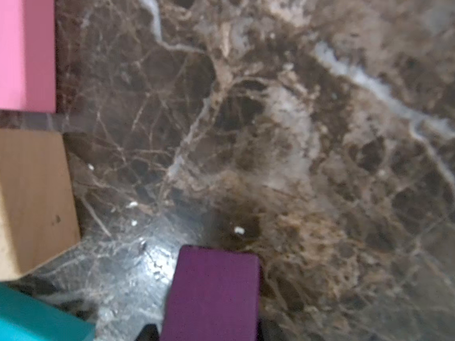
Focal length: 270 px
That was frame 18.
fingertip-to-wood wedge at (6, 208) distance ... 3.0 inches.
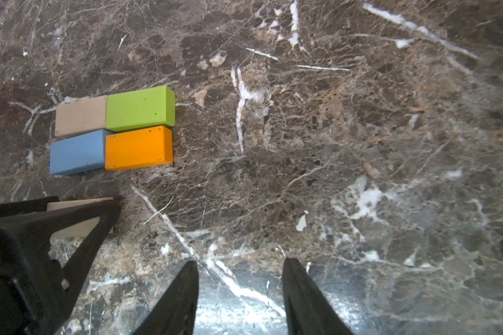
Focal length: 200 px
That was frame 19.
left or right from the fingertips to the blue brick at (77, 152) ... Left.
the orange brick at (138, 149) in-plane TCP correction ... Left 3.5 inches / up 0.7 inches.
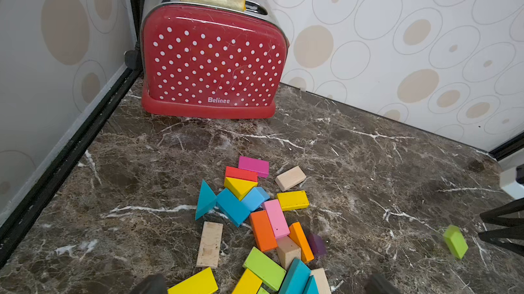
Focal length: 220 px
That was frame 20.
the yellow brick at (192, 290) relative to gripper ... Left 3.6 inches / down 7.1 inches / forward 4.7 inches.
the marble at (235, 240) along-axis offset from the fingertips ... 7.8 inches.
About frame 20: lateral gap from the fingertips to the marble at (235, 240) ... Left 1.7 inches.
